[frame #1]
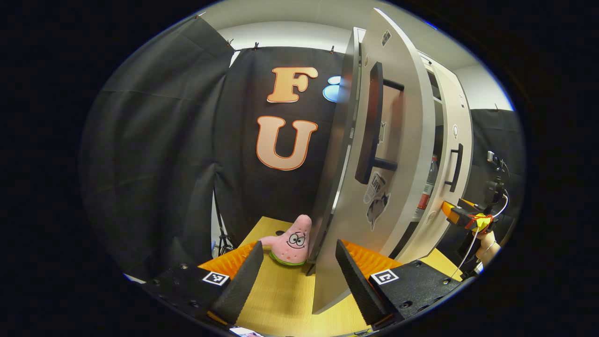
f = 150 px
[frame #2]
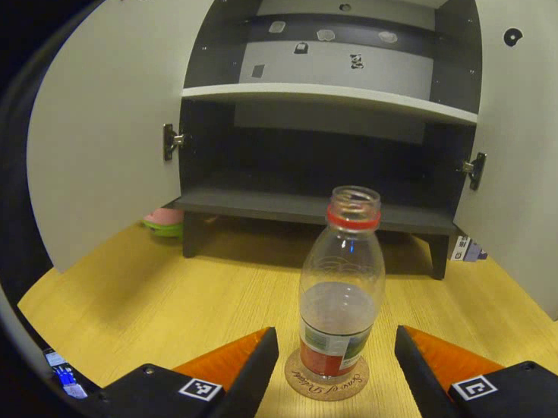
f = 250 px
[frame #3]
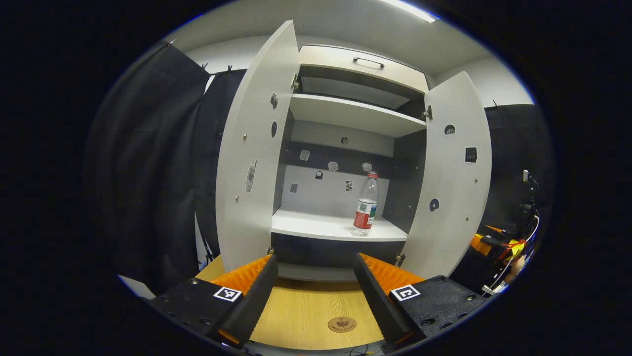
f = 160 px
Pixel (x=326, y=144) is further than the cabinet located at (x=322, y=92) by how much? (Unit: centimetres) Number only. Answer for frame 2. 25.1
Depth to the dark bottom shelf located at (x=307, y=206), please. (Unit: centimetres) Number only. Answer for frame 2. 34.7
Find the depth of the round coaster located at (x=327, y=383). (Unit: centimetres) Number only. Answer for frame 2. 18.1
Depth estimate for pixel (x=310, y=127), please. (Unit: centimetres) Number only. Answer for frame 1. 74.3
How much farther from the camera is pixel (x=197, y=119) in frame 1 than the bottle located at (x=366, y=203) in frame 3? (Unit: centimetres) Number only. 17.8
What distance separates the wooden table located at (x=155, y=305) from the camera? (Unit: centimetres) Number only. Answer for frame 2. 30.7
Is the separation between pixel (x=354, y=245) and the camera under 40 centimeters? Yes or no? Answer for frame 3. No.
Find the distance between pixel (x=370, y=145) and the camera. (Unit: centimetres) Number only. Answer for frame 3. 71.0
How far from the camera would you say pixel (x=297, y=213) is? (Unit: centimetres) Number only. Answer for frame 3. 61.4
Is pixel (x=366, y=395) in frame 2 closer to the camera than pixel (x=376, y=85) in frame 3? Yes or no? Yes.
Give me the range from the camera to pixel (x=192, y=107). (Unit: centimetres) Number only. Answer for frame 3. 69.8
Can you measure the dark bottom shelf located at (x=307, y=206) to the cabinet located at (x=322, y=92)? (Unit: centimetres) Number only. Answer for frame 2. 18.3
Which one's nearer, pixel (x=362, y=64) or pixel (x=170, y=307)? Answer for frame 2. pixel (x=170, y=307)
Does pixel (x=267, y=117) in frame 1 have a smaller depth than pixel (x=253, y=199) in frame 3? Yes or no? No.
